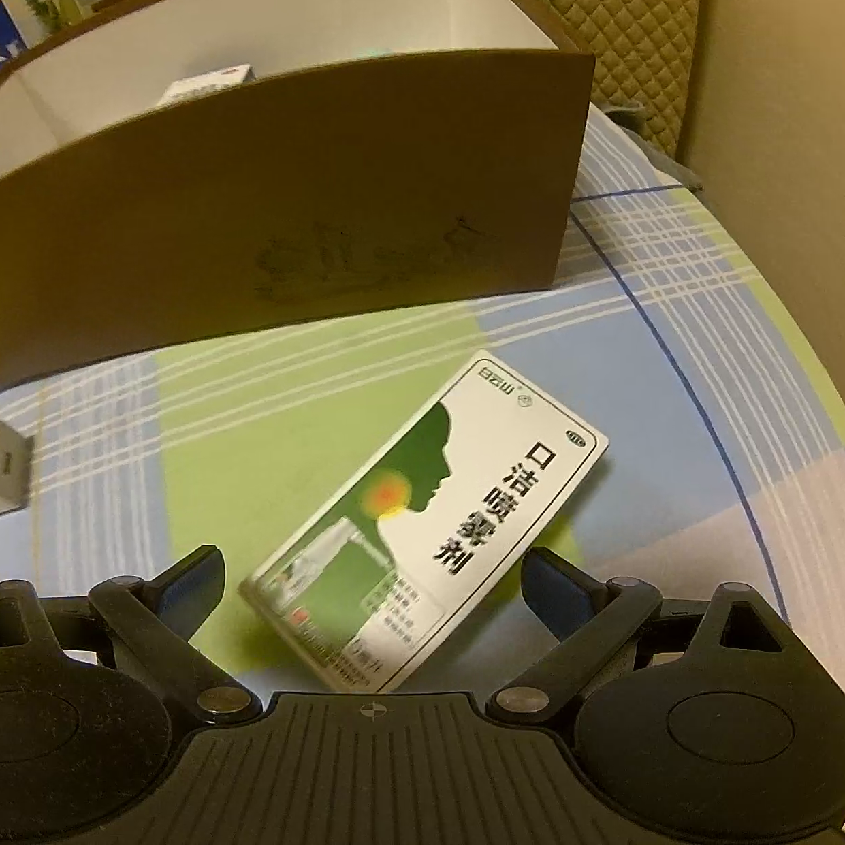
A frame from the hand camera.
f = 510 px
What's the depth of the green-and-white carton @ 442,505 in this frame? Measure in cm. 15.0 cm
i wonder if the green-and-white carton @ 442,505 is wider than 10 cm
Write 1 for yes and 0 for no. 0
